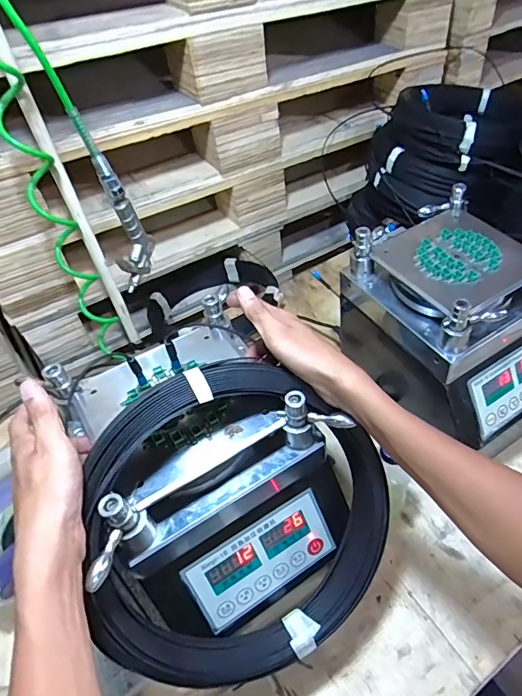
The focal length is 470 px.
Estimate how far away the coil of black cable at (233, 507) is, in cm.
44.6
